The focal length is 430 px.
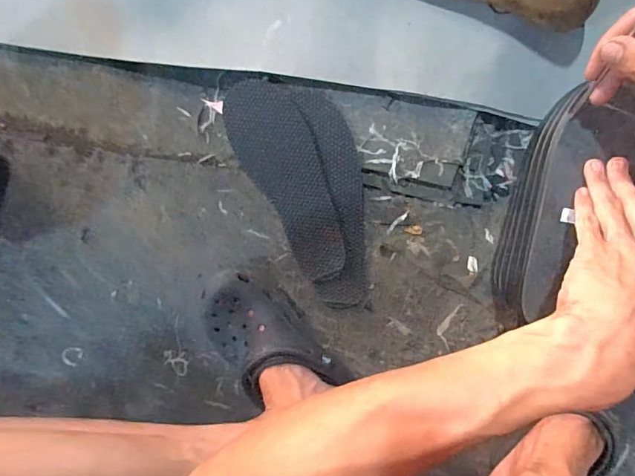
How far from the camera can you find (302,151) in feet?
1.633

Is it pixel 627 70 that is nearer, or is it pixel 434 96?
pixel 627 70

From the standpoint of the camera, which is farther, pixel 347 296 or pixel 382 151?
pixel 347 296

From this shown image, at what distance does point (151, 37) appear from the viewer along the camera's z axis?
564mm

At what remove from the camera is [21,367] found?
0.681 meters

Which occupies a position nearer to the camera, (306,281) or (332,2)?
(332,2)

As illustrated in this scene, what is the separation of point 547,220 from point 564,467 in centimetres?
23.1

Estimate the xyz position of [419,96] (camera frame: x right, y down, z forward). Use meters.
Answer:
(0.113, -0.154, 0.462)

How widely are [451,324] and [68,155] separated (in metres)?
0.541

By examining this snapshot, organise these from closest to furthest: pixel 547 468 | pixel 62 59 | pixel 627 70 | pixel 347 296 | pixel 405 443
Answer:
pixel 405 443
pixel 627 70
pixel 547 468
pixel 347 296
pixel 62 59

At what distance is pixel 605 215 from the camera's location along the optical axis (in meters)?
0.315

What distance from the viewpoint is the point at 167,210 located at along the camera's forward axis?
1.900ft

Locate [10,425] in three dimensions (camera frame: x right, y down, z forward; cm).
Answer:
(-25.4, 15.7, 39.7)

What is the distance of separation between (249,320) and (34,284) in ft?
1.104

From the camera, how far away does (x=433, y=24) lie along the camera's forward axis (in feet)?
1.452

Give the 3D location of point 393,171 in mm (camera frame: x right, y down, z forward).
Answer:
(88, -75, 481)

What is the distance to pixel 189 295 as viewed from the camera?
0.590m

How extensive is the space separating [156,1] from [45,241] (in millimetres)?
353

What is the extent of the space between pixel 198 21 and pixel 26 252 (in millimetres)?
394

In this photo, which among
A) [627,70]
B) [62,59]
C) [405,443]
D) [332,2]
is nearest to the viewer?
[405,443]

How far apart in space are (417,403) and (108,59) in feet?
1.851

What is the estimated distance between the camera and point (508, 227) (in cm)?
48.1

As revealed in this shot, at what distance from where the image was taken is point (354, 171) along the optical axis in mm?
495
